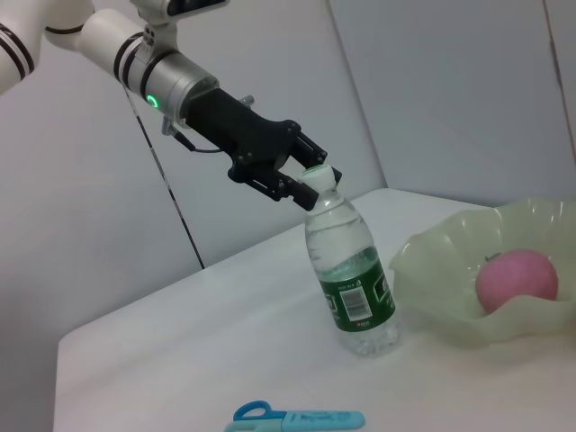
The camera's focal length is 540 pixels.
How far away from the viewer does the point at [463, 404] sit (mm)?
412 millimeters.

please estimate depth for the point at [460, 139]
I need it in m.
0.752 meters.

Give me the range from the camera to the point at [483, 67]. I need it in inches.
25.9 inches.

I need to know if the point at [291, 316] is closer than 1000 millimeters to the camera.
Yes.

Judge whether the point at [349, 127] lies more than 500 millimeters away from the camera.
Yes.

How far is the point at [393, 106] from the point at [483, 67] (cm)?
21.4 centimeters.

